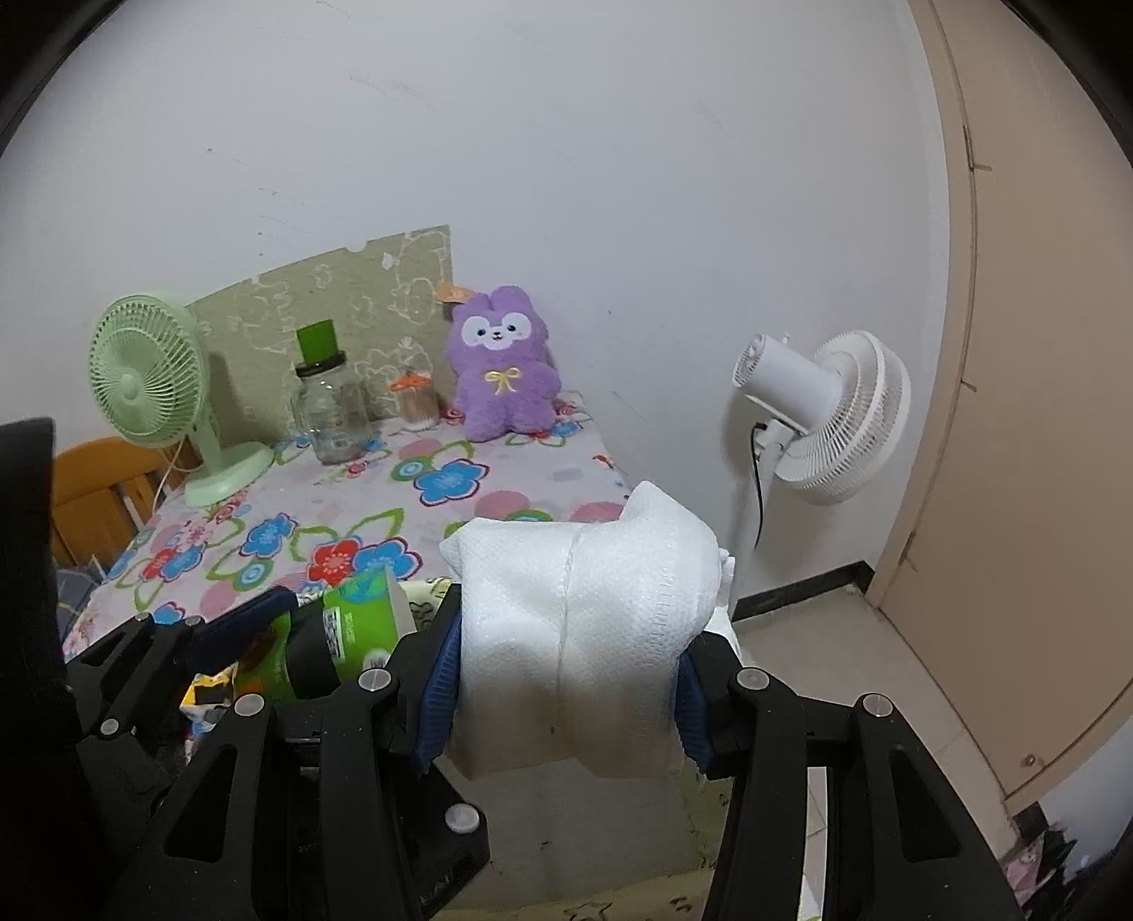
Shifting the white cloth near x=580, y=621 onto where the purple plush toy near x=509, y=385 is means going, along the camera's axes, 69 mm left, 153 mm up and 432 mm forward.
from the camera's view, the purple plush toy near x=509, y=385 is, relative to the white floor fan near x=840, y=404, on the left.
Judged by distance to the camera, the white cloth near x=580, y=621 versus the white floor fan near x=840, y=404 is closer.
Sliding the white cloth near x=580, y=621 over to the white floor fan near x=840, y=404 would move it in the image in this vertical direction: up.
